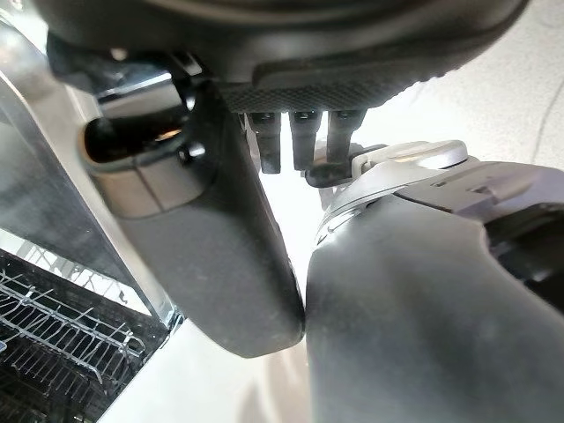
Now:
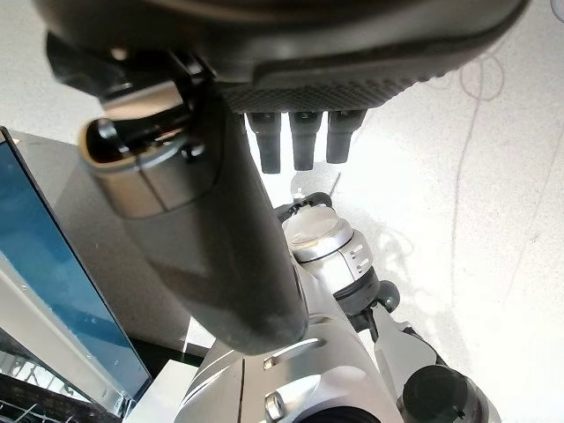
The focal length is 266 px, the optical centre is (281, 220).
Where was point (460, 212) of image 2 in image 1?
hidden
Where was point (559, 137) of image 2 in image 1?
out of view
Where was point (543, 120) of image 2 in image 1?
out of view
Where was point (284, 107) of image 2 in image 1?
on the gripper
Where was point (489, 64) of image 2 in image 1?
out of view
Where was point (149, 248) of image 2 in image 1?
on the gripper
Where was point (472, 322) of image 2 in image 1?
hidden
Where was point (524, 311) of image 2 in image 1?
out of view
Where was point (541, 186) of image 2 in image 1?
out of view
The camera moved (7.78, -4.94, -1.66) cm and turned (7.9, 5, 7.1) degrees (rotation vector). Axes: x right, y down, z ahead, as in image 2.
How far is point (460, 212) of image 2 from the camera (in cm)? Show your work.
Same point in image 1: hidden, so can't triangulate
Estimated depth ≈ 64.2 cm
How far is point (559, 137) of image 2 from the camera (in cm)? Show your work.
Same point in image 1: out of view, so can't triangulate
Estimated depth ≈ 61.4 cm
